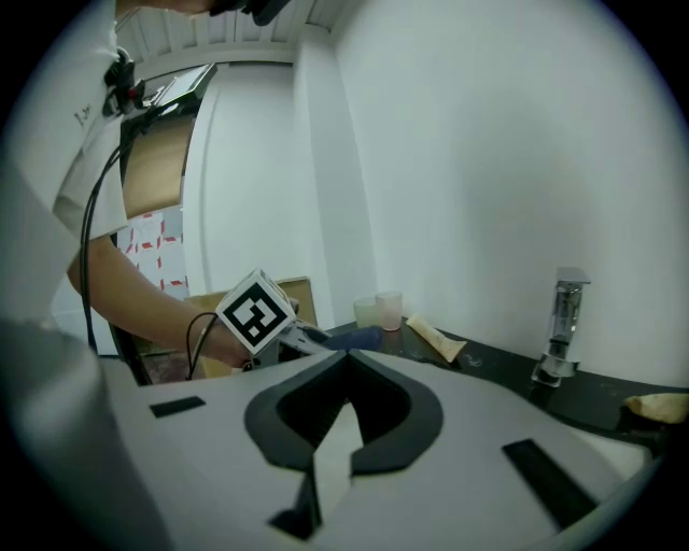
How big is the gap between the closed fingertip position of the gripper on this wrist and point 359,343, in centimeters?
12.9

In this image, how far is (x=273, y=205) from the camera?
80.0 cm

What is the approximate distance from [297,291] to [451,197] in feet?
2.55

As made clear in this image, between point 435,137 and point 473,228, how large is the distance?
0.25 m

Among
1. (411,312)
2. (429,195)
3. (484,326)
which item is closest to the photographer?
(484,326)

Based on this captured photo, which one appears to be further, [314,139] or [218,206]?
[218,206]

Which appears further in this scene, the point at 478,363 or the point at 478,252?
the point at 478,252

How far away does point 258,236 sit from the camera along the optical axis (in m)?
0.78

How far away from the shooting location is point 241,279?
753 mm

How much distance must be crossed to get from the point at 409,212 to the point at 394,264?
0.582ft

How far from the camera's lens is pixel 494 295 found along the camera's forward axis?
0.878 feet

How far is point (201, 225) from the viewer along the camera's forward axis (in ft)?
2.15

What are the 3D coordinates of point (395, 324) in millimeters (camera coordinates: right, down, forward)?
(144, 152, 447)

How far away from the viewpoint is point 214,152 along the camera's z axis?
643 millimetres

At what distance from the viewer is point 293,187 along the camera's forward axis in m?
0.83

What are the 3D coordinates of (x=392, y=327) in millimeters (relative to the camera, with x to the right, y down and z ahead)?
(136, 162, 449)

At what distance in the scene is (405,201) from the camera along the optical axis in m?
0.45

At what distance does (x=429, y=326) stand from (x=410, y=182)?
406 millimetres

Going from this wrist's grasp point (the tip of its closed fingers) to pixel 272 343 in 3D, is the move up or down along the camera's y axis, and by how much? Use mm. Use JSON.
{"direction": "down", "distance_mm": 24}

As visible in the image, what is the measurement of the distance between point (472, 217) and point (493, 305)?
0.19 m

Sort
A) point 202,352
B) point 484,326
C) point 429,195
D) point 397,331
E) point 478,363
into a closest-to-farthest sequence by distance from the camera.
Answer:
point 202,352
point 478,363
point 484,326
point 429,195
point 397,331

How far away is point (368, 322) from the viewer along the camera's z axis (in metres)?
0.40

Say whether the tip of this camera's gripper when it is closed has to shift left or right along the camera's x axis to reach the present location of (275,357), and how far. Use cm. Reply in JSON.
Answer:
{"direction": "left", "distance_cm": 7.1}

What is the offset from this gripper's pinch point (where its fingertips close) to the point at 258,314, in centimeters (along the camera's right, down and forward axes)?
(-8.2, -0.9, 4.5)

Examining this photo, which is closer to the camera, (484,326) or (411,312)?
(484,326)

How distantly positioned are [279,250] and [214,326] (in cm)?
71.8

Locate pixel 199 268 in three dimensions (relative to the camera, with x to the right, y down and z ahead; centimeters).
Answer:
(-74.1, -1.9, 66.0)
